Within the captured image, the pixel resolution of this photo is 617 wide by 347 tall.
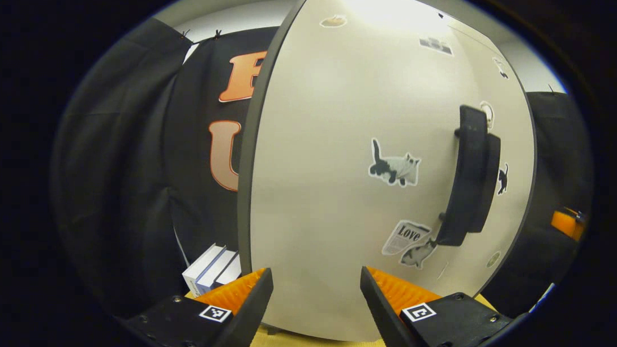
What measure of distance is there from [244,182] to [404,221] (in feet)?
0.640

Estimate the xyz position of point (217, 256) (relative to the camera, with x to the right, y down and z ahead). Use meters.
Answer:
(-0.202, 0.200, 0.318)

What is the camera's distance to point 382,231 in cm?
18.5

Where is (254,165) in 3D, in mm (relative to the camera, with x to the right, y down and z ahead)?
(-62, -11, 202)

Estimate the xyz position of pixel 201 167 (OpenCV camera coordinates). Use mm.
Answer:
(-477, -39, 705)

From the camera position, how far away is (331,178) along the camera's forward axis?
7.44 inches

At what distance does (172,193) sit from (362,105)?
87.4 centimetres

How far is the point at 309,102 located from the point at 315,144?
54 mm

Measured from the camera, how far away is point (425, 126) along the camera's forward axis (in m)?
0.165

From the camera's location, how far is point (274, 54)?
0.612ft

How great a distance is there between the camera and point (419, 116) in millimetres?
165

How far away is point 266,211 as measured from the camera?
0.674ft

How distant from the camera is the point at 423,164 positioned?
0.170 meters

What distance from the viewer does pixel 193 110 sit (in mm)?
678

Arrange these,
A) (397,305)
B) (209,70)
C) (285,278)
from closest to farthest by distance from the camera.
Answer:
(397,305), (285,278), (209,70)

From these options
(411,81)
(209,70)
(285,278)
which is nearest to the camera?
(411,81)

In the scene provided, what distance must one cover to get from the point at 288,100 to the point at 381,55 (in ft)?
0.433

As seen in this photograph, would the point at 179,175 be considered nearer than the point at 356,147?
No

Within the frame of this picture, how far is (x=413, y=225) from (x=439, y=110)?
0.520 ft

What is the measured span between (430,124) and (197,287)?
1.516ft

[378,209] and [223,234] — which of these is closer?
[378,209]

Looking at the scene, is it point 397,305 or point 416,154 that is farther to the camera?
point 416,154

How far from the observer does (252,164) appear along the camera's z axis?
203 mm
